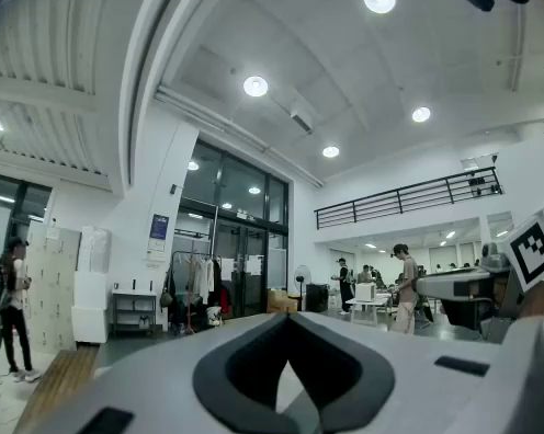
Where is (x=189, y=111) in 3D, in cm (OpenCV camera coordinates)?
(-193.8, -246.8, 338.5)

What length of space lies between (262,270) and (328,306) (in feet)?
8.72

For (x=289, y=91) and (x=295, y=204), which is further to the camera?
(x=295, y=204)

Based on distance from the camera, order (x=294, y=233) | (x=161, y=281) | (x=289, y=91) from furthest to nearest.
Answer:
(x=294, y=233)
(x=289, y=91)
(x=161, y=281)

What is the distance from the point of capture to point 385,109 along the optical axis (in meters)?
3.61

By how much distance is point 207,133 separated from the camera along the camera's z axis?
3.98 metres

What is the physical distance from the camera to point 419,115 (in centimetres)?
318.6

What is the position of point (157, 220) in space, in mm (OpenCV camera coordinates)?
(-2153, 39, 2835)

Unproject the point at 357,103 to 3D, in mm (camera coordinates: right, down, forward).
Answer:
(2193, -3108, 3700)

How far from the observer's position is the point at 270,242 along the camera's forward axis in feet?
16.90

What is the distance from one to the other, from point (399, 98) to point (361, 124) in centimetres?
133.5

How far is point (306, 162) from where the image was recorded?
613.6cm

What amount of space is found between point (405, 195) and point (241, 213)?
193.72 inches

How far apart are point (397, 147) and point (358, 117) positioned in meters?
1.99

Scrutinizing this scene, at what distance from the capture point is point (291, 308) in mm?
3963

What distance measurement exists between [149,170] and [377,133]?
20.168 feet

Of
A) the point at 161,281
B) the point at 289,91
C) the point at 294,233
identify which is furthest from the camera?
the point at 294,233

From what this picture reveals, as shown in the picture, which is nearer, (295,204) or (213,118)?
(213,118)

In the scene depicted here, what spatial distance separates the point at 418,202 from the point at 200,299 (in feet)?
20.68

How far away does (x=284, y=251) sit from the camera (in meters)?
5.47

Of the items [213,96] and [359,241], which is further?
[359,241]

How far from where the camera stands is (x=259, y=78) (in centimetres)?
295.3

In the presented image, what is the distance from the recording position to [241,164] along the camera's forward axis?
503.0 cm
